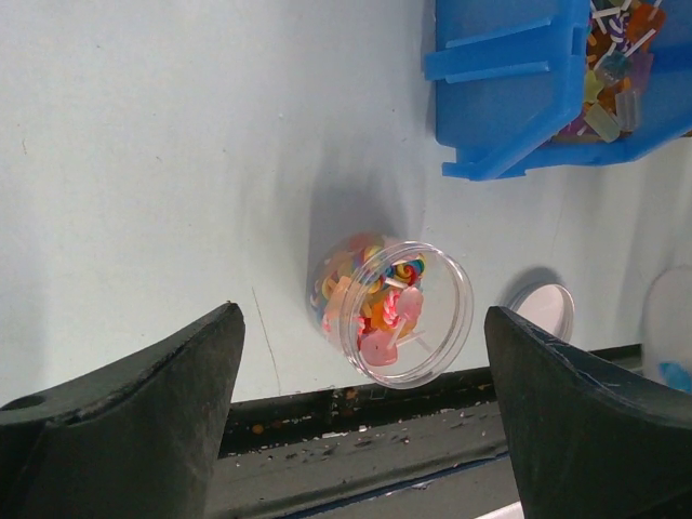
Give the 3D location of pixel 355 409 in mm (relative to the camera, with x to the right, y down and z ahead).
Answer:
(7, 110, 342)

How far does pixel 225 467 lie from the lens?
294 mm

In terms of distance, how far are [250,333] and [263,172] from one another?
96mm

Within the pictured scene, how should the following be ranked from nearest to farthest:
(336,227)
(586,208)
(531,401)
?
(531,401) → (336,227) → (586,208)

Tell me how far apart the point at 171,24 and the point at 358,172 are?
0.413 ft

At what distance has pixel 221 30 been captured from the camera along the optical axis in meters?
0.236

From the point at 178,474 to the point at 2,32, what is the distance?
20.2 centimetres

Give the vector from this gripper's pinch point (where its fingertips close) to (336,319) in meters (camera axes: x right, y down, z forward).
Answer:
(-0.010, 0.016, 0.112)

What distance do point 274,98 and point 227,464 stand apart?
0.222m

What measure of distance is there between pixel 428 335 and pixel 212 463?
7.53 inches

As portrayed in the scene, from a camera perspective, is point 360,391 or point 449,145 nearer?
point 449,145

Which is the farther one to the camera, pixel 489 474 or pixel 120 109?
pixel 489 474

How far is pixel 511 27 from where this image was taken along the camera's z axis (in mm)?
221

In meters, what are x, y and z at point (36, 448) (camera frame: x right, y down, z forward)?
(-0.039, 0.024, 0.060)

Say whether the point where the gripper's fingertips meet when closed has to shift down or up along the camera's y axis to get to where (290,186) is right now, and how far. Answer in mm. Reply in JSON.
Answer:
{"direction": "up", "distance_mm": 60}

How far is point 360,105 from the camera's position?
0.279 meters

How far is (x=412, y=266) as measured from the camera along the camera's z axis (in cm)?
29.3

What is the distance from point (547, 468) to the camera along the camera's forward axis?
0.315 ft

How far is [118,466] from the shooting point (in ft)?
0.258

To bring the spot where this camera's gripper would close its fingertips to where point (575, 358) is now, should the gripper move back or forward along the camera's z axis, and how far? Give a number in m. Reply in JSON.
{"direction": "back", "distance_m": 0.054}

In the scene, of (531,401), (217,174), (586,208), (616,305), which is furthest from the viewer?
(616,305)

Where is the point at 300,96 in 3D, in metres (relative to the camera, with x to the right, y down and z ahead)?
(-0.025, -0.091, 0.262)

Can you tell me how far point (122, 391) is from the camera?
0.083 metres

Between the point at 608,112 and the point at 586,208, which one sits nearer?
the point at 608,112

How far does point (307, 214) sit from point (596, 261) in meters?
0.296

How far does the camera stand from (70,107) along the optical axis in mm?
216

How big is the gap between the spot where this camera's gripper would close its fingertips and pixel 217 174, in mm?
141
